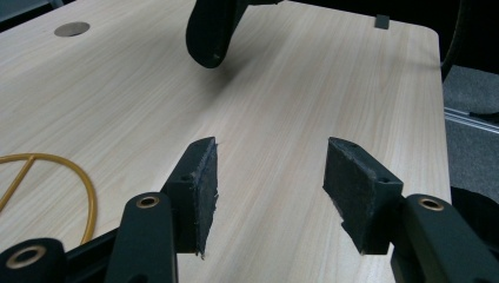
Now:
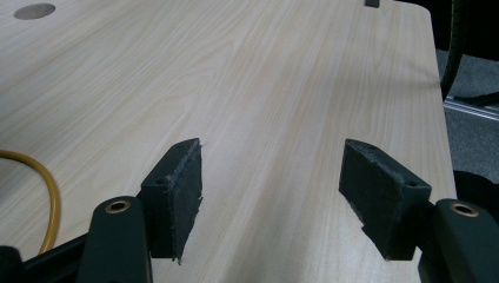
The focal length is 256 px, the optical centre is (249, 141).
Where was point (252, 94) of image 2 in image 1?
[265, 110]
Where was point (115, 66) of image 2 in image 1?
[142, 81]
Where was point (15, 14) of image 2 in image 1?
[55, 32]
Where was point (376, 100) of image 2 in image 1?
[380, 118]
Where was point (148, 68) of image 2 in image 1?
[172, 84]
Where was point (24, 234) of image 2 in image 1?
[64, 227]
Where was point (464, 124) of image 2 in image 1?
[479, 140]
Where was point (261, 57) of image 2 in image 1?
[275, 75]
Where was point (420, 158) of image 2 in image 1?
[420, 174]
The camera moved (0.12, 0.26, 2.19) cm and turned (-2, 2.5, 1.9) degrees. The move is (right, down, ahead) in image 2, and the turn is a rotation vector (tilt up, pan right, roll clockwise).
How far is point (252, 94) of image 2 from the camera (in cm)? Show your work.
Match in image 1: (265, 110)
Lens distortion: small
Without the rotation = (265, 110) rotated by (2, -2.5, -1.9) degrees = (253, 101)
Parallax in y = 101 − 94 = 7 px, too small to triangulate
Depth by eye ≈ 25.1 cm
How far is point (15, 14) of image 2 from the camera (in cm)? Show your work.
Match in image 1: (55, 32)
Lens distortion: small
Without the rotation = (55, 32) rotated by (2, -2.5, -1.9) degrees = (30, 24)
Parallax in x = 30 − 15 = 15 px
Pixels from centre = 30 − 249 = -219 px
Depth = (focal length × move right − pixels from centre × move ahead) ÷ parallax = (256 × 0.12 − (-219) × 2.19) ÷ 15 = (30.72 − (-479.61)) ÷ 15 = 510.33 ÷ 15 = 34.0 cm
